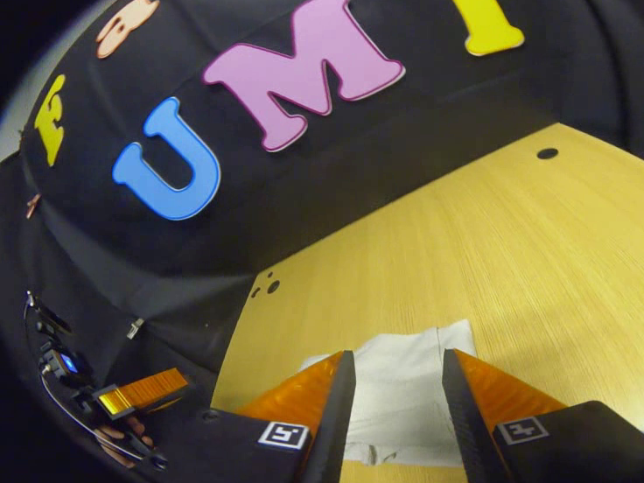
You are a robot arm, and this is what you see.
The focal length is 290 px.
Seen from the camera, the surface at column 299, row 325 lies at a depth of 25.8 inches.
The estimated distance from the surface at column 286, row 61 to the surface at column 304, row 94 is 3.7 inches.
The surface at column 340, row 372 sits 5.0 inches from the camera.
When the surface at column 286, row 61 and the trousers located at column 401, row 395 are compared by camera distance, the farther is the surface at column 286, row 61.
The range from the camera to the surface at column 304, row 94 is 20.6 inches.
